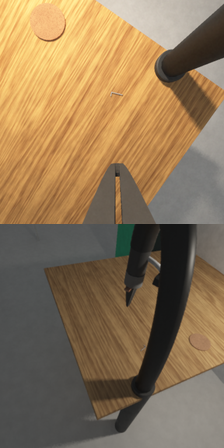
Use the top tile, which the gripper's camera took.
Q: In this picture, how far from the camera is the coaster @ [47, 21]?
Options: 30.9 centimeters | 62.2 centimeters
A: 30.9 centimeters
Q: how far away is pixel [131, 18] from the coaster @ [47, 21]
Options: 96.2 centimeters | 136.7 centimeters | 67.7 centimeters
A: 96.2 centimeters
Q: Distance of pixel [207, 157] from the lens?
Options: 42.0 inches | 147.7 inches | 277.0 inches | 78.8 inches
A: 42.0 inches
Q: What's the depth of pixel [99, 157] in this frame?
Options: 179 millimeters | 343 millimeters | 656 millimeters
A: 343 millimeters
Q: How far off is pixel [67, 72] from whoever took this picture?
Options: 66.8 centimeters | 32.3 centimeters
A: 32.3 centimeters
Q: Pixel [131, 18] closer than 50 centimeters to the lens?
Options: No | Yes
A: No
